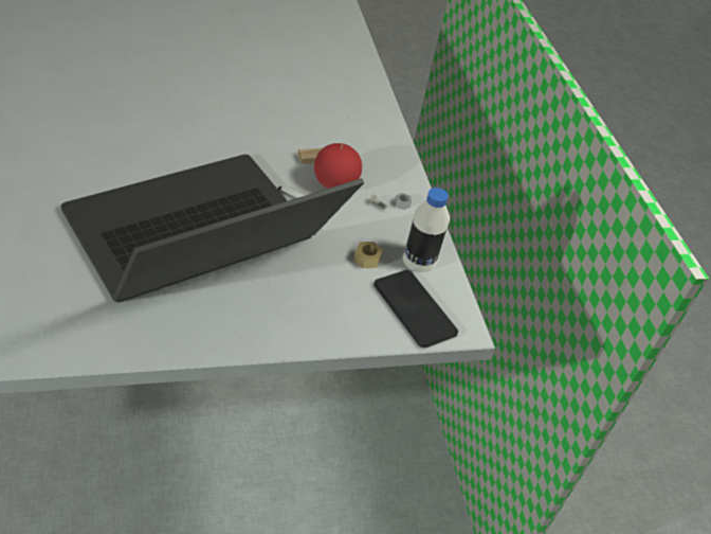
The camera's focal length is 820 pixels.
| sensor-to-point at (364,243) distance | 1.28m |
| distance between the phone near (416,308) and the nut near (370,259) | 0.11m |
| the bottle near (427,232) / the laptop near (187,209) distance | 0.38m |
